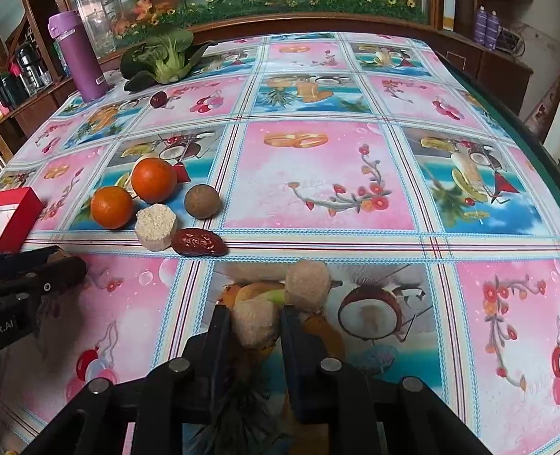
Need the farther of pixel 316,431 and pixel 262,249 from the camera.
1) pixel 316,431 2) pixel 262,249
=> 2) pixel 262,249
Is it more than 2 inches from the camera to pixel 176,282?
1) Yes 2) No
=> 1) Yes
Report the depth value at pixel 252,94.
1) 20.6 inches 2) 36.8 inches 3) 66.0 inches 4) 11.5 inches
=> 4) 11.5 inches
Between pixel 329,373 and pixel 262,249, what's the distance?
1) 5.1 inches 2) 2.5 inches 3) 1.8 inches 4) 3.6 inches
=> 4) 3.6 inches
